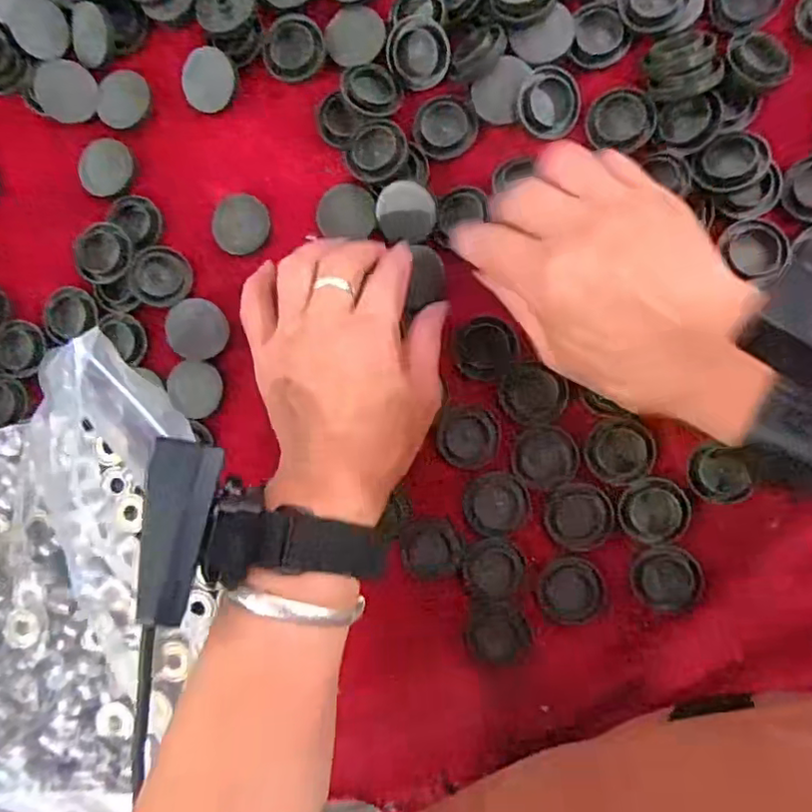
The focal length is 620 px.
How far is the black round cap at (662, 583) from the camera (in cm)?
30.5
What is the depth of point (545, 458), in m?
0.32
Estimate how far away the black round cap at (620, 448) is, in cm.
30.9
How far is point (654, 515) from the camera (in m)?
0.30
